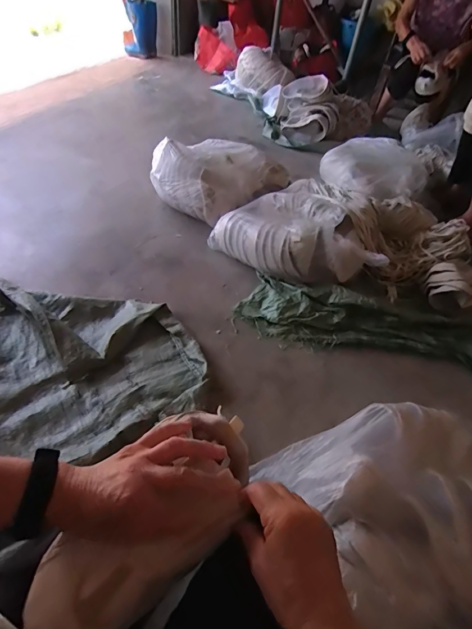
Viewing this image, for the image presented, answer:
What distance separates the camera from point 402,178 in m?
1.55

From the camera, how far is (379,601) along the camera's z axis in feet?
1.71

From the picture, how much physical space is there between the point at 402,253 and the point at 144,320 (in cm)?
93.1

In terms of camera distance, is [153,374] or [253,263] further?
[253,263]

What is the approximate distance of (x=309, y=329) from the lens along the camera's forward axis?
43.63 inches

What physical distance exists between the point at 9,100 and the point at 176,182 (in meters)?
1.50

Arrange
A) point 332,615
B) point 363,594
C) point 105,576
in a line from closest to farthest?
point 332,615 < point 105,576 < point 363,594

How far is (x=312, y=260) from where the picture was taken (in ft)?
3.77

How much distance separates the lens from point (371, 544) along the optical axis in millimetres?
588

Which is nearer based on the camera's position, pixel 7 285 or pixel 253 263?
pixel 7 285

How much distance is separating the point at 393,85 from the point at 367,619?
8.001ft

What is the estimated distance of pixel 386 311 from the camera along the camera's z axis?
1.11 meters

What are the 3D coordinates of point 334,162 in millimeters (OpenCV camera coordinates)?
(475, -735, 1777)

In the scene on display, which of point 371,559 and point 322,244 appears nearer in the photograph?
point 371,559

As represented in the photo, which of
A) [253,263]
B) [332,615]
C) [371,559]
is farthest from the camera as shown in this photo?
[253,263]

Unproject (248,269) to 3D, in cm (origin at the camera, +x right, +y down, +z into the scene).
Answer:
(4.5, -16.0, 131.8)

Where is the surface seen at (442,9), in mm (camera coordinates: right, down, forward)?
(1052, -1556, 1878)

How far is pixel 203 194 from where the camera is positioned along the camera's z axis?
133.7 cm

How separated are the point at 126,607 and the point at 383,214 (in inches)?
50.81

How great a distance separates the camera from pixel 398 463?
2.152 feet

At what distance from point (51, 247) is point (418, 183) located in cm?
146.8

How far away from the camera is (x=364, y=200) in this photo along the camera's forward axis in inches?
49.53

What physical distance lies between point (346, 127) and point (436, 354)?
1.78 metres
